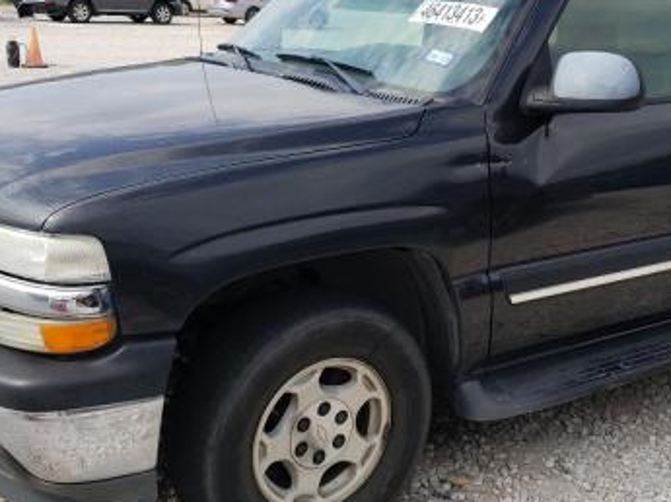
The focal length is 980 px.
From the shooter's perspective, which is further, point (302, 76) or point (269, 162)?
point (302, 76)

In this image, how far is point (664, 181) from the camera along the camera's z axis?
11.3 ft

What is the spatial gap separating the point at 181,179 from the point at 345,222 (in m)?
0.47

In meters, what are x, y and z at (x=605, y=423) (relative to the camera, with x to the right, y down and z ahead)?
(1.10, 0.70, 3.94)

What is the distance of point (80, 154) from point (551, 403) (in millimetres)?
1694

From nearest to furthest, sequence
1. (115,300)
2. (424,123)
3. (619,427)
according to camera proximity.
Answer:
(115,300) < (424,123) < (619,427)

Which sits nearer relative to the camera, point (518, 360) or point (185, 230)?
point (185, 230)

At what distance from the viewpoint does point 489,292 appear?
10.3 ft

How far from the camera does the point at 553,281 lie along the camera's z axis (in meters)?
3.27

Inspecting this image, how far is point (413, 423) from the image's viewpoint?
3073 mm

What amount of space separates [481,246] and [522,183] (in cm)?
25

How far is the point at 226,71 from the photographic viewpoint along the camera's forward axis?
375 centimetres

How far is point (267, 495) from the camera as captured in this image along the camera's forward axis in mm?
2876

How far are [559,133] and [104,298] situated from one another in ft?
5.10

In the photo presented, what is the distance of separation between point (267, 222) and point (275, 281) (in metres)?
0.31

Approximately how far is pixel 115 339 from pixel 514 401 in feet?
4.45

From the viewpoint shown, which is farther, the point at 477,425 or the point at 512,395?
the point at 477,425

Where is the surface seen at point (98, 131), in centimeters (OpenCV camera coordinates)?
(-68, -35, 290)

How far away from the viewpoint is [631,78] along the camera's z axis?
10.00ft

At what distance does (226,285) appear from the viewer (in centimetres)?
266

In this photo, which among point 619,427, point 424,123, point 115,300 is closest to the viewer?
point 115,300

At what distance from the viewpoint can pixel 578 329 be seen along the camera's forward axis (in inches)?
136

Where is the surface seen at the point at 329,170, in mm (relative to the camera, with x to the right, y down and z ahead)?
(-15, -226, 2761)
